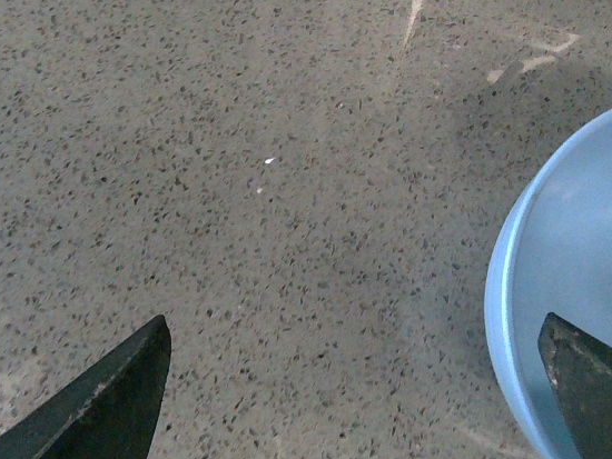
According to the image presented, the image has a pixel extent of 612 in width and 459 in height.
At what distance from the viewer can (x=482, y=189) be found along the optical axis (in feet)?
0.604

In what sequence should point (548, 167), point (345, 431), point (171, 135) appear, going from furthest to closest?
1. point (171, 135)
2. point (345, 431)
3. point (548, 167)

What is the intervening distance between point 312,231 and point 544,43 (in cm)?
14.0

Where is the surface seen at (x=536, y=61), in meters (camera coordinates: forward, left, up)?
(0.200, -0.105, 0.076)

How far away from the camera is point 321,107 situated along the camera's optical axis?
0.626ft

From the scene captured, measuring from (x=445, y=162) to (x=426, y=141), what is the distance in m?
0.012

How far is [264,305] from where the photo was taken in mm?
170

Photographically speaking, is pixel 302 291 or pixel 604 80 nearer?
pixel 302 291

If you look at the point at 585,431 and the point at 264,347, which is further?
the point at 264,347

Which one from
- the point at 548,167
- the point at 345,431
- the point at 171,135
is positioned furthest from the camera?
the point at 171,135

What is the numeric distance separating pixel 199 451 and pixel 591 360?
131mm

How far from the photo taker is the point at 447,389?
165mm

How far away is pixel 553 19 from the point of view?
0.206 m

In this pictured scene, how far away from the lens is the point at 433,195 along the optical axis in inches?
7.20

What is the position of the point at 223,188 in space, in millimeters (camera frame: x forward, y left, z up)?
(181, 34, 17)

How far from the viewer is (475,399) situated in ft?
0.539

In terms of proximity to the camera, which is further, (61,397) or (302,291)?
(302,291)

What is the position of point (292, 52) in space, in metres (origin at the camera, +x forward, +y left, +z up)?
(0.197, 0.006, 0.078)

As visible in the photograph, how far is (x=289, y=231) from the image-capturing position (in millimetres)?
177

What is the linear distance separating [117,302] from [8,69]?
0.376ft

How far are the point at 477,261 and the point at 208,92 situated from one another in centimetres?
13.2

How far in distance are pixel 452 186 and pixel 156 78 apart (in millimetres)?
134

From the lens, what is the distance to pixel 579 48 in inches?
7.98
